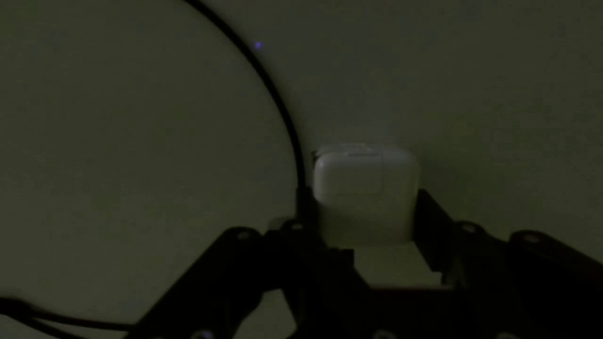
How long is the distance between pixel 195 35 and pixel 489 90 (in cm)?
14.6

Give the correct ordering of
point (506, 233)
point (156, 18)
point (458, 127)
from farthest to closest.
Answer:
point (506, 233) → point (458, 127) → point (156, 18)

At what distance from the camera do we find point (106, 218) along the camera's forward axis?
0.633ft

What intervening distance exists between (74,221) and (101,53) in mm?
94

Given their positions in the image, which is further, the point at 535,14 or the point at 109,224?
the point at 109,224

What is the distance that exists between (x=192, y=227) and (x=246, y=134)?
0.063m

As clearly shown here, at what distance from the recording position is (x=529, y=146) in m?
0.183

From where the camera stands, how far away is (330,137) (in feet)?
0.590

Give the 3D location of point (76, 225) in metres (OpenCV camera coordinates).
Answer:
(-0.127, 0.030, 0.194)

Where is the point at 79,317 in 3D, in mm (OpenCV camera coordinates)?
(-139, 91, 215)

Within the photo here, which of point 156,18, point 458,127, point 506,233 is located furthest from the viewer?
point 506,233

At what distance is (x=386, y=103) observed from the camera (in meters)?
0.174

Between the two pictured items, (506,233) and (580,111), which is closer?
(580,111)

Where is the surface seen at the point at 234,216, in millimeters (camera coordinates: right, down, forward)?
(-39, 25, 194)

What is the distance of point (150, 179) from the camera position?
0.608 ft

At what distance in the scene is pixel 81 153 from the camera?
180 mm

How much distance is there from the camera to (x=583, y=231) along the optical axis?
20.1 cm

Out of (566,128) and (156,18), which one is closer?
(156,18)

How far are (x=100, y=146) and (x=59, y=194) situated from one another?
0.125 ft

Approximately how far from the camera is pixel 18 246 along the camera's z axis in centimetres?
19.7

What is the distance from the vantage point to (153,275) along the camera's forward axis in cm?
20.6

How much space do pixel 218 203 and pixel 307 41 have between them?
97mm

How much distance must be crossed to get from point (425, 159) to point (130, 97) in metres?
0.154
